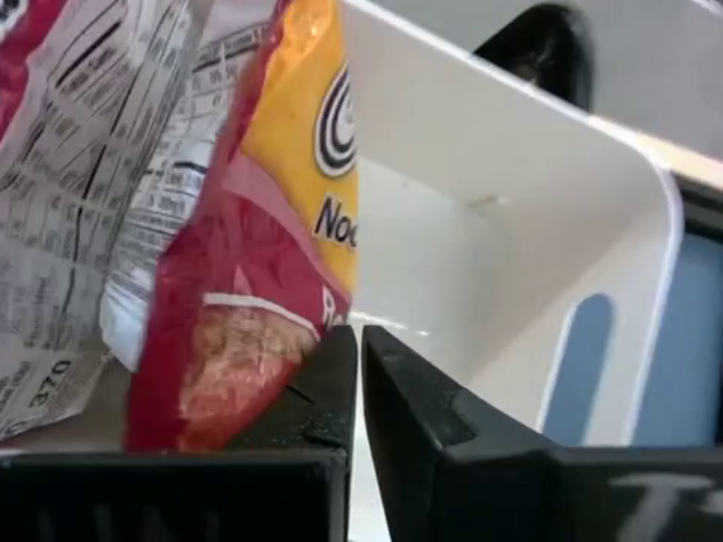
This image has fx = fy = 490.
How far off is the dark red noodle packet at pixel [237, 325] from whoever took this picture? 86 mm
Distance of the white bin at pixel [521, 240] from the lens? 196 mm
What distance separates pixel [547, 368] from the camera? 180 mm
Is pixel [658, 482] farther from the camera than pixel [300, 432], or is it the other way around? Pixel [300, 432]
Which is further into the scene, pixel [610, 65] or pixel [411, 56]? Pixel [610, 65]
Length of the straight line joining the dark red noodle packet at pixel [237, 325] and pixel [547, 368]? 131 mm
